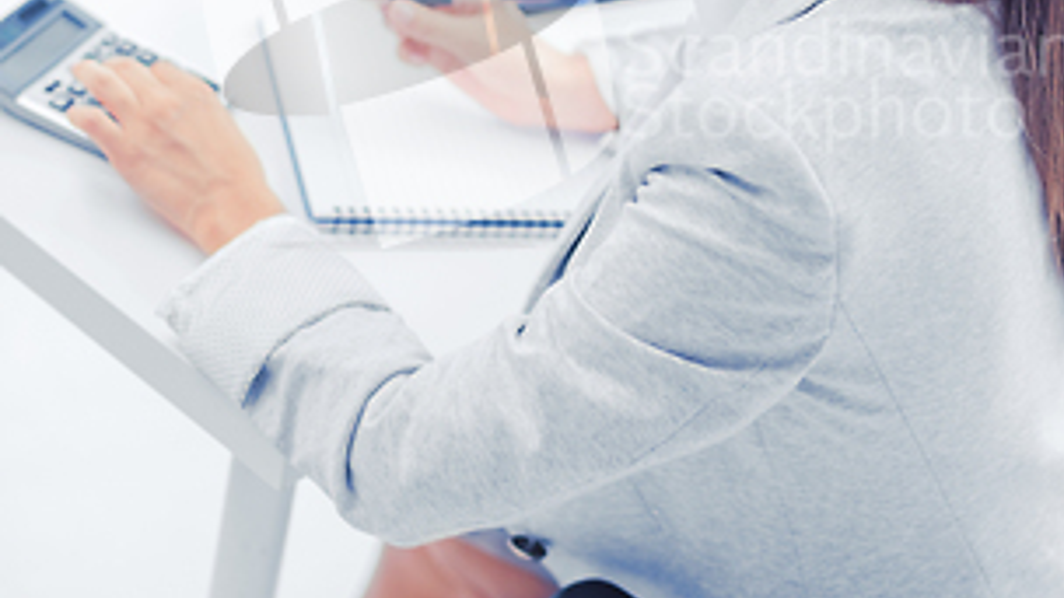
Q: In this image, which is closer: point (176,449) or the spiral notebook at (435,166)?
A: spiral notebook at (435,166)
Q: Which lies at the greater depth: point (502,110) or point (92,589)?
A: point (92,589)
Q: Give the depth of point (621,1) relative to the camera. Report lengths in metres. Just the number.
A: 1.42
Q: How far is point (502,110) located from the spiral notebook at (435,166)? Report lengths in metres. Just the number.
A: 0.05
